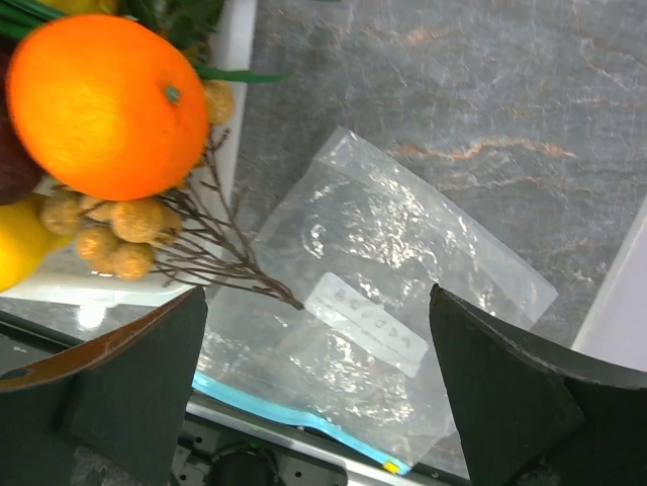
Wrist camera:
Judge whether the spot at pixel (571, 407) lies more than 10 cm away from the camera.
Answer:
No
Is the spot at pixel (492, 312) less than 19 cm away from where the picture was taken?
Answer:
No
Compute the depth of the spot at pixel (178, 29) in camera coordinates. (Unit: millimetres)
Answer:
251 mm or so.
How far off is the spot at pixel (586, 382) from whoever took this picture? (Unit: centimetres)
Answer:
It's about 6.5 cm away.
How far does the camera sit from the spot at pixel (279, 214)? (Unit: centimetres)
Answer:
The spot at pixel (279, 214) sits about 35.7 cm away.
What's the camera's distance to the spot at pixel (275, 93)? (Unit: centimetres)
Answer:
34.5 cm.
